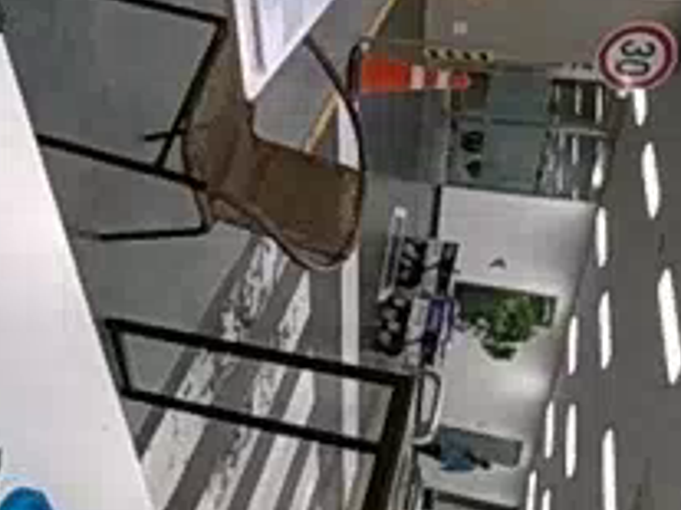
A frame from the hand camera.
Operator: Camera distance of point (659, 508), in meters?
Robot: roughly 5.91 m
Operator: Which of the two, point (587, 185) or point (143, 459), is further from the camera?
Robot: point (587, 185)
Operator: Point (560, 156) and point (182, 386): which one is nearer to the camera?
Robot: point (182, 386)
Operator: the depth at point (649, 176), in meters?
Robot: roughly 8.11 m
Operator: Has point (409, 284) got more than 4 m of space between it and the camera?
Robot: yes
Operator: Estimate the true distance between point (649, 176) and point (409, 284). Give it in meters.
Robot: roughly 2.94 m
